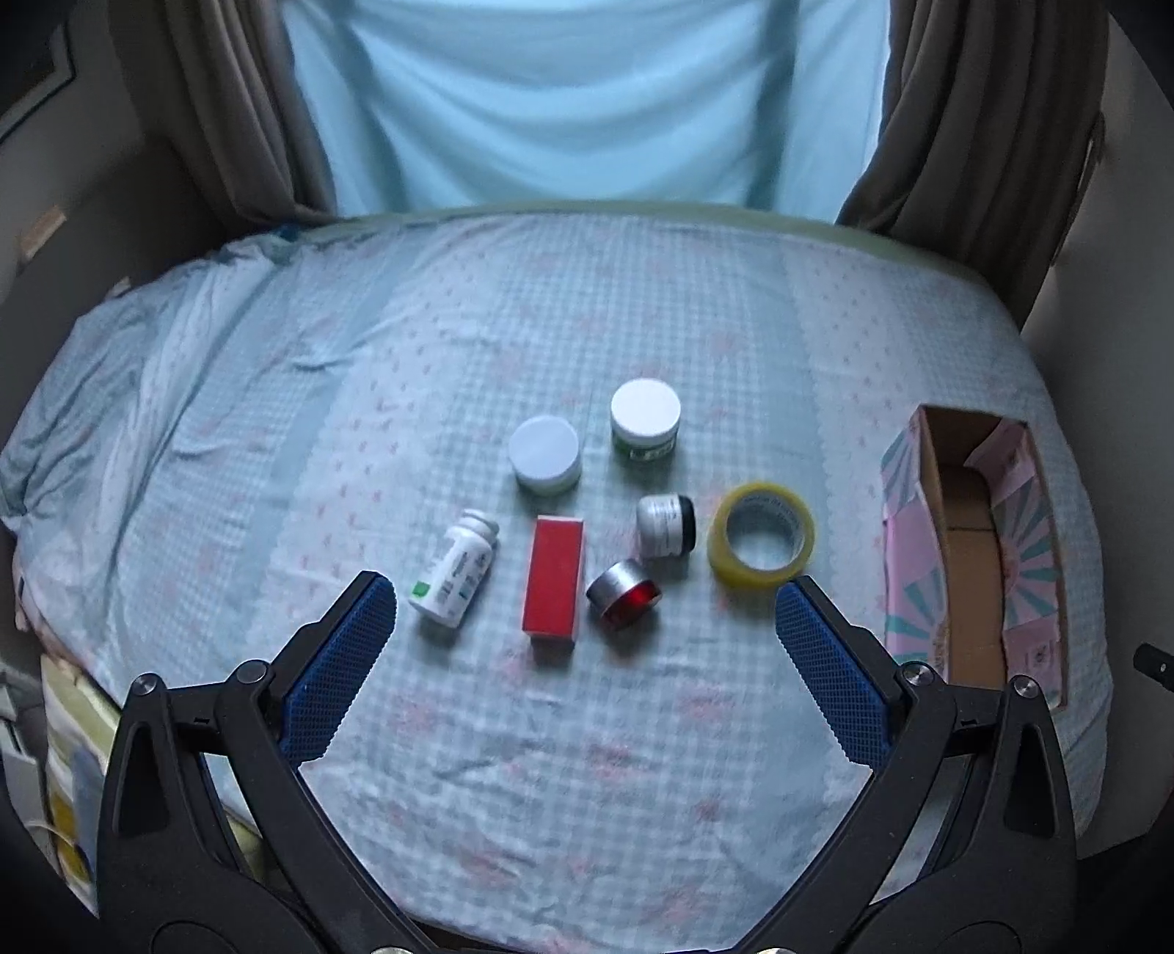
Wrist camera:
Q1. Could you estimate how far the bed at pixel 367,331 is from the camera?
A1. approximately 593 millimeters

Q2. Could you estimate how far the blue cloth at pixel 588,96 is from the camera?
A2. approximately 722 millimeters

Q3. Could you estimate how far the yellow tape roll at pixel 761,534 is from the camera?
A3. approximately 405 millimeters

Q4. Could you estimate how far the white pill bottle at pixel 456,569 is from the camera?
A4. approximately 365 millimeters

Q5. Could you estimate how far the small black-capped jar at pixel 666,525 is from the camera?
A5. approximately 369 millimeters

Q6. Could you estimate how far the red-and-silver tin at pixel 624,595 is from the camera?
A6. approximately 340 millimeters

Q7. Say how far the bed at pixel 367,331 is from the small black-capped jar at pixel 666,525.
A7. approximately 506 millimeters

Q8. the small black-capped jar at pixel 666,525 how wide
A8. approximately 50 millimeters

